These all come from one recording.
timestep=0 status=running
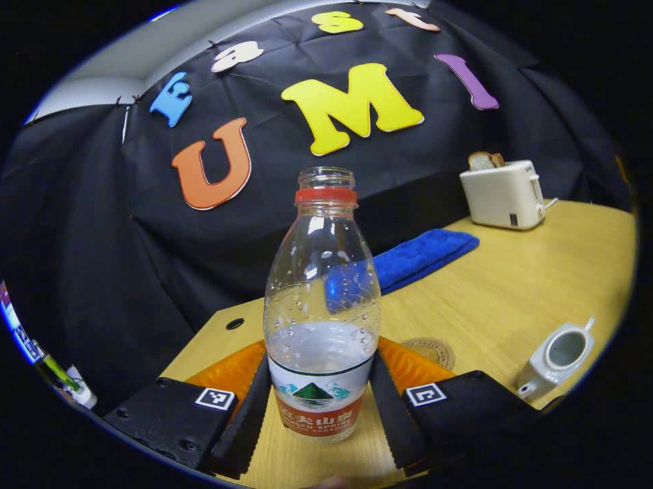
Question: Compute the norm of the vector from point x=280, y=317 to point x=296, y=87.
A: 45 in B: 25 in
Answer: B

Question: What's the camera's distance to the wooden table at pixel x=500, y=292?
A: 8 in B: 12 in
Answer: A

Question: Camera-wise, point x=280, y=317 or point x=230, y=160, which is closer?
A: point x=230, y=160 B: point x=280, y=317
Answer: B

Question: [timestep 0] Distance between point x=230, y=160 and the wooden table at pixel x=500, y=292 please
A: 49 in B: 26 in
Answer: B

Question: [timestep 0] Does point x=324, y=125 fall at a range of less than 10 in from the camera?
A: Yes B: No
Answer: B

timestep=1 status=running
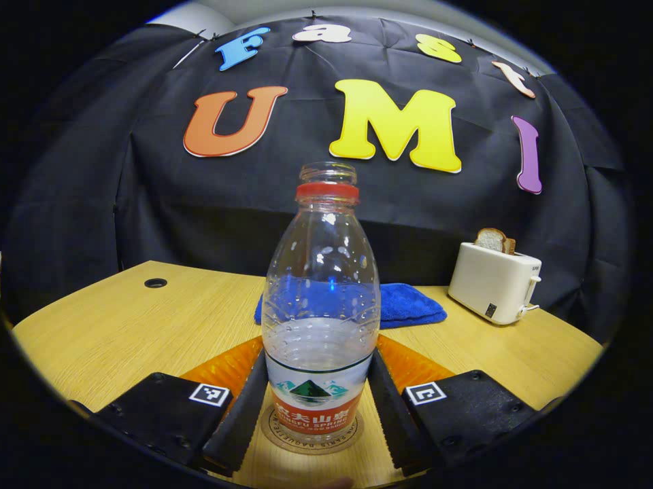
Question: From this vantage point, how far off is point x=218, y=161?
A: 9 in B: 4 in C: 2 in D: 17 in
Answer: D

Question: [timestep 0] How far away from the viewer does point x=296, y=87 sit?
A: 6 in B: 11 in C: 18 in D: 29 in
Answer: C

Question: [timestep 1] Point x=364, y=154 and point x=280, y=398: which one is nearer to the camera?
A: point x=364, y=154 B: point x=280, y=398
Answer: B

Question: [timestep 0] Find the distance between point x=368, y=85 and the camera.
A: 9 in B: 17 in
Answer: B

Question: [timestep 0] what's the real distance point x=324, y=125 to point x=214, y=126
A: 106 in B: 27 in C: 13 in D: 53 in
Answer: C

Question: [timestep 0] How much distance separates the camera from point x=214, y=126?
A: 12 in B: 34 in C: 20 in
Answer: C

